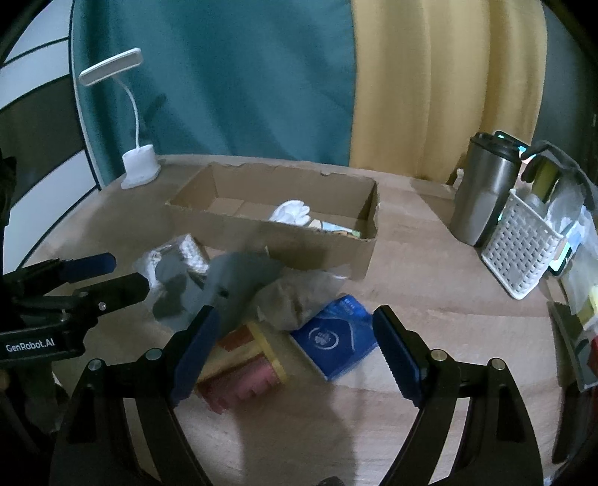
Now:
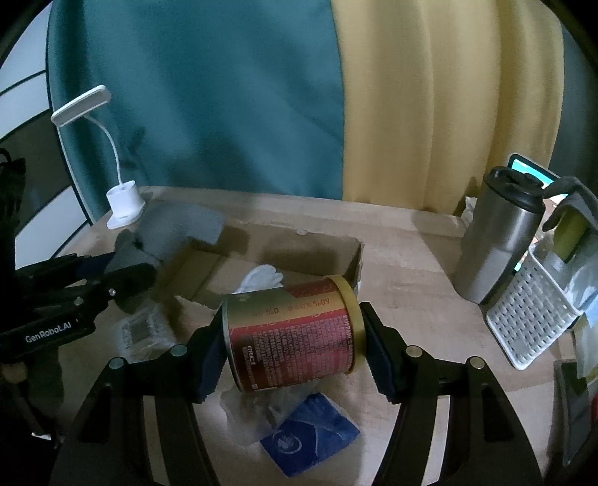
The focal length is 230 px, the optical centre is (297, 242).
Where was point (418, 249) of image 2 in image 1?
[418, 204]
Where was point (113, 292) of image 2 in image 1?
on the gripper
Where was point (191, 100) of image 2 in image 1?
[216, 71]
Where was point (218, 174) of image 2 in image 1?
[234, 141]
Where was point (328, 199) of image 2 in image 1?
[335, 165]
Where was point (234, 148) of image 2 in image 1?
[252, 116]
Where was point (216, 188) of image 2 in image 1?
[230, 155]
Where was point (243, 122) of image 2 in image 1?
[264, 92]
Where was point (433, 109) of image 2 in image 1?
[430, 90]
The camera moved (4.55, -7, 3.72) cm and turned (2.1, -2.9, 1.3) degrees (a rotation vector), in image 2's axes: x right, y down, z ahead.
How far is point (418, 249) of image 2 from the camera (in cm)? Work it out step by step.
Match in image 1: (418, 204)
Lens distortion: too large to triangulate
Depth ≈ 32.3 cm
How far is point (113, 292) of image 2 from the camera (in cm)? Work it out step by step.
Match in image 1: it moves with the camera, so can't triangulate
Depth ≈ 11.3 cm
